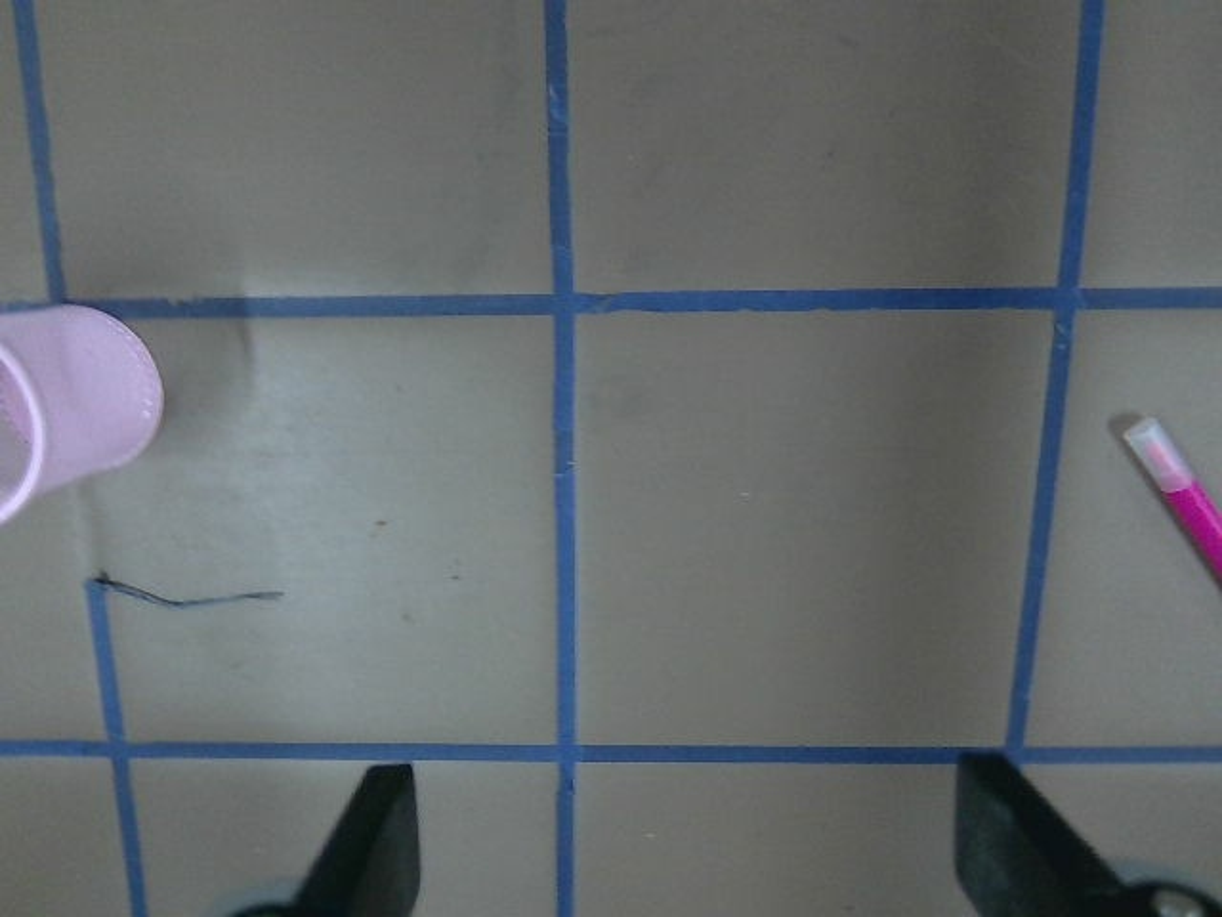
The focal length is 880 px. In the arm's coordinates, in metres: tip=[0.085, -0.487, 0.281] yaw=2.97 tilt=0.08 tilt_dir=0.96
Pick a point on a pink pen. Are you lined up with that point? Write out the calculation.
Pink pen: at (1148, 438)
Spot straight below the gripper: (659, 482)
Error right in the image ≈ 0.238 m
Error up in the image ≈ 0.020 m
Image right, in the arm's axes = (cos(yaw), sin(yaw)) = (cos(2.97), sin(2.97)) = (-0.985, 0.171)
Image up, in the arm's axes = (-sin(yaw), cos(yaw)) = (-0.171, -0.985)
Move = error right × image right + error up × image up = 0.238 × (-0.985, 0.171) + 0.020 × (-0.171, -0.985) = (-0.238, 0.021) m
New position = tip + move = (0.085, -0.487) + (-0.238, 0.021) = (-0.153, -0.466) m
Length of the move = √((-0.238)² + 0.021²) = 0.239 m
Lined up (within 0.02 m)? 0.239 ≥ 0.02, so no
